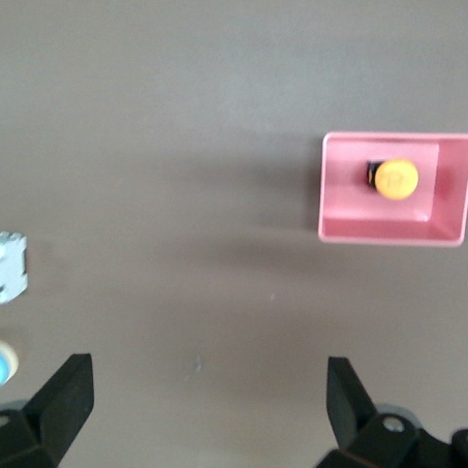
From the fingertips, the distance to the yellow button located at [397, 176] comes to 0.285 meters.
